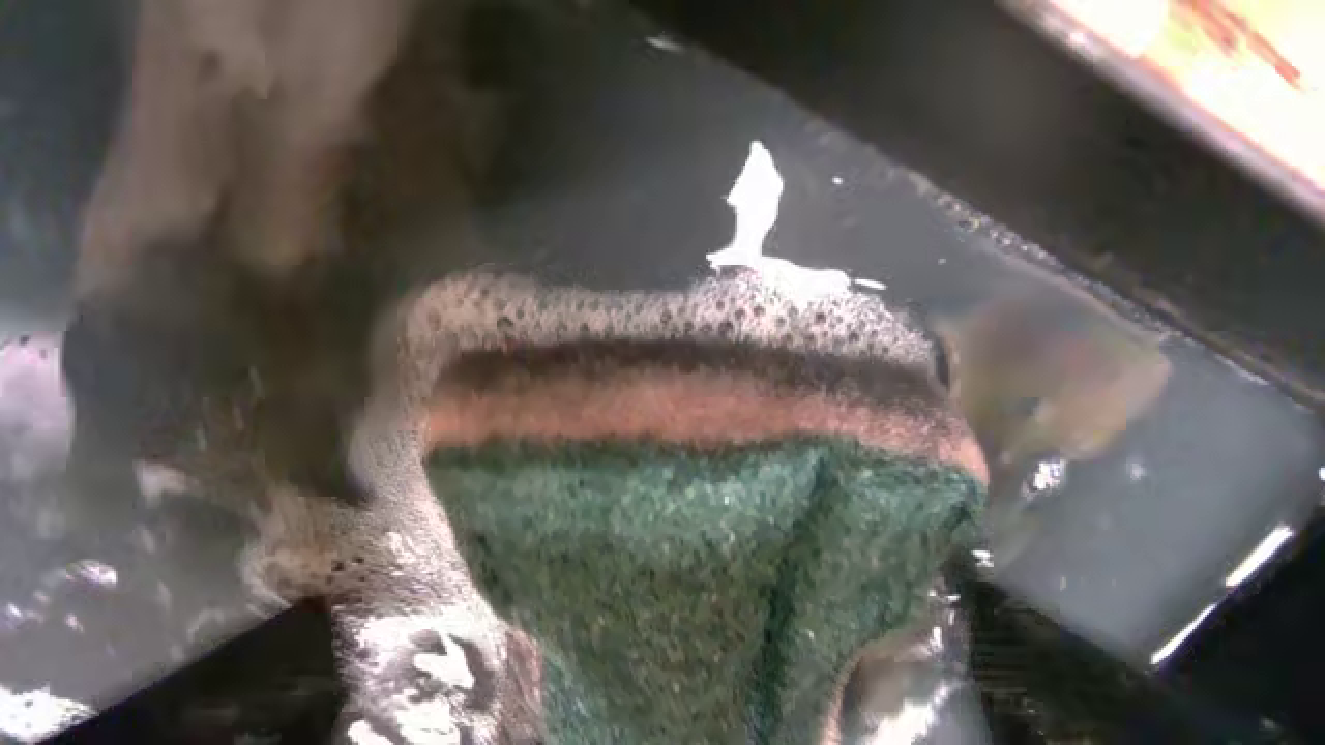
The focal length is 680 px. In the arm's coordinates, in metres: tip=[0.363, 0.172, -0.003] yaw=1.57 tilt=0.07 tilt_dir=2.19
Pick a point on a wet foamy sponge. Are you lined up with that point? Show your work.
Wet foamy sponge: pixel (694, 541)
Where the gripper would land: (658, 613)
Gap right in the picture ≈ 0.003 m
Gap up in the picture ≈ 0.026 m
Picture right, in the arm's axes = (cos(yaw), sin(yaw)) = (cos(1.57), sin(1.57)) = (0.001, 1.000)
Picture up, in the arm's axes = (-sin(yaw), cos(yaw)) = (-1.000, 0.001)
Move = gap right × picture right + gap up × picture up = 0.003 × (0.001, 1.000) + 0.026 × (-1.000, 0.001) = (-0.026, 0.003) m
New position = tip + move = (0.363, 0.172) + (-0.026, 0.003) = (0.337, 0.175) m
Distance to move = √((-0.026)² + 0.003²) = 0.026 m
Lined up (within 0.02 m)? 0.026 ≥ 0.02, so no
